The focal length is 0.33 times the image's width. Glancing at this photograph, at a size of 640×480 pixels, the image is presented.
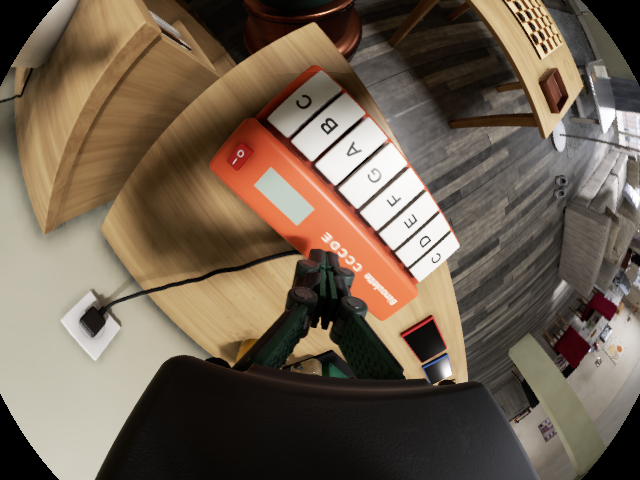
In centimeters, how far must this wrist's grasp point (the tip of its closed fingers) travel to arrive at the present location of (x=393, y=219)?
11.1

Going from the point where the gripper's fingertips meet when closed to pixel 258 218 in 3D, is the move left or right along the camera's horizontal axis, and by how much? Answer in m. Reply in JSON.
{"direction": "left", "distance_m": 0.079}

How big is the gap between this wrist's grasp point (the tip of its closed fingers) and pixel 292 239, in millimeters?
68

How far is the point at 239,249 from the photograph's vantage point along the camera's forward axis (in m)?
0.275

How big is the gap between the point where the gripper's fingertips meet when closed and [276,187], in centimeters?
9.4

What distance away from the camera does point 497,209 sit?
43.19 inches

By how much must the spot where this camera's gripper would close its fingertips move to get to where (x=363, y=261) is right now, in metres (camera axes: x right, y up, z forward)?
(0.047, 0.001, 0.068)

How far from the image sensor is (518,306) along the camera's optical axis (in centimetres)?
152.5

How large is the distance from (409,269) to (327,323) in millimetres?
175

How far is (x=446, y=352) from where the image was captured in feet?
1.306

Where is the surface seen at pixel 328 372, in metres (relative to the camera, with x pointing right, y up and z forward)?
(0.015, -0.241, 0.338)

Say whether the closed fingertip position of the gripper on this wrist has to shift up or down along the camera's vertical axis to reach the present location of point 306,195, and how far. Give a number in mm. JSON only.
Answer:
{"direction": "up", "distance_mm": 69}

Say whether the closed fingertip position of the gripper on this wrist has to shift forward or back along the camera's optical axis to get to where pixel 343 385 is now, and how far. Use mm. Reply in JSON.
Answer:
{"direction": "back", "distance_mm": 123}

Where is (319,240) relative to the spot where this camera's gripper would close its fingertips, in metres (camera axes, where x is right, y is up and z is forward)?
(-0.002, 0.025, 0.056)

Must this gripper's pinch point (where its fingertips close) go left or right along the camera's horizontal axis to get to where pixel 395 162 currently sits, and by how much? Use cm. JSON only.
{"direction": "right", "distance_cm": 7.6}

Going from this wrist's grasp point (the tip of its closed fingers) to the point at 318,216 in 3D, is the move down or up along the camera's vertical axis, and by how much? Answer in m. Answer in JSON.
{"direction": "up", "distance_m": 0.049}

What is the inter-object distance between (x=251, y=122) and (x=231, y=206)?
113 mm

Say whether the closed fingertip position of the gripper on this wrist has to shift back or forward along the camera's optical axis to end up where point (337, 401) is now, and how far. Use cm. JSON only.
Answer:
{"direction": "back", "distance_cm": 13.3}

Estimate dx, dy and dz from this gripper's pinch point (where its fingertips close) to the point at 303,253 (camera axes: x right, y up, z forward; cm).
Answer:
(-1.9, 1.1, 6.3)

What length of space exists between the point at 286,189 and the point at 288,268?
124 mm
